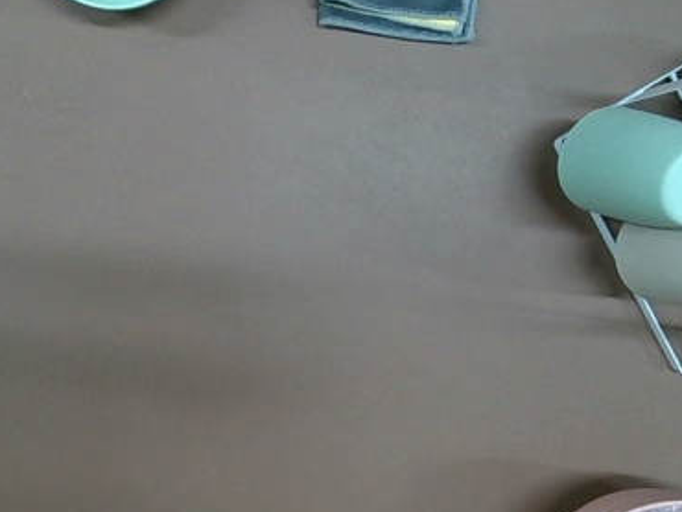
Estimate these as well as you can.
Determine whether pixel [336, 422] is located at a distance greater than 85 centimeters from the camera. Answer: nope
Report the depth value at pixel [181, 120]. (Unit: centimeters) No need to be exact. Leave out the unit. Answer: 58
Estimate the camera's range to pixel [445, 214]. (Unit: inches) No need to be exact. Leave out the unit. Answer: 24
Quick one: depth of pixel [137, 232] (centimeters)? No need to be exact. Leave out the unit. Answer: 58
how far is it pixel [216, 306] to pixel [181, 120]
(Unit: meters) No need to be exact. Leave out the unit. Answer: 0.16
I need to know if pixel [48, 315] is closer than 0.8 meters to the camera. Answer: yep
